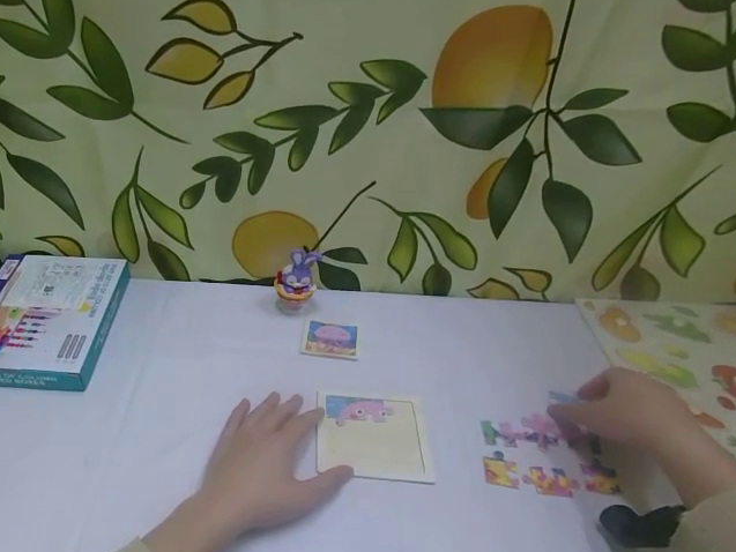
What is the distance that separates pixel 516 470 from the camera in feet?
1.796

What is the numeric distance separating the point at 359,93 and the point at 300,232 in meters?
0.191

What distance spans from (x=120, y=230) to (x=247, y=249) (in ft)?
0.560

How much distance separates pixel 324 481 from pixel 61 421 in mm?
278

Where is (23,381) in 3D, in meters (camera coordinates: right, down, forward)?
(-0.367, 0.126, 0.504)

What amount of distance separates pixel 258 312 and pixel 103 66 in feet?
1.161

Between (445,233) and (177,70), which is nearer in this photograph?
(177,70)

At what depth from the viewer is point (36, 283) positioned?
0.603m

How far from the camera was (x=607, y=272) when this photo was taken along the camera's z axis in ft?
2.484

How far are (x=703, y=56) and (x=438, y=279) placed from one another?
0.333 m

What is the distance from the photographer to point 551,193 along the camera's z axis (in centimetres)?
66.3

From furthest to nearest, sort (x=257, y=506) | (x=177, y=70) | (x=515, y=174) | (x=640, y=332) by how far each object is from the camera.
(x=640, y=332) → (x=515, y=174) → (x=177, y=70) → (x=257, y=506)

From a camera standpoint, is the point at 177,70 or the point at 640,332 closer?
the point at 177,70

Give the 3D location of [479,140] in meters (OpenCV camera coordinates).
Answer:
(0.103, -0.147, 0.586)

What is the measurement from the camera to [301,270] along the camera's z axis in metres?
0.645

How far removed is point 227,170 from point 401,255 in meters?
0.247

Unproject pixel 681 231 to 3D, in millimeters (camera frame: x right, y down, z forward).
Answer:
(340, -52, 721)

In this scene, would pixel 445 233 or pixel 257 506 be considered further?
pixel 445 233

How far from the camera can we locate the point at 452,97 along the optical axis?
0.566 meters

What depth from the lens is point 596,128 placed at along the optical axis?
61.7cm

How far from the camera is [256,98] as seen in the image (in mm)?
542

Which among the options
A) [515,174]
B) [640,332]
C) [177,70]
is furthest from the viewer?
[640,332]

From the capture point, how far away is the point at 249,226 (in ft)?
2.146
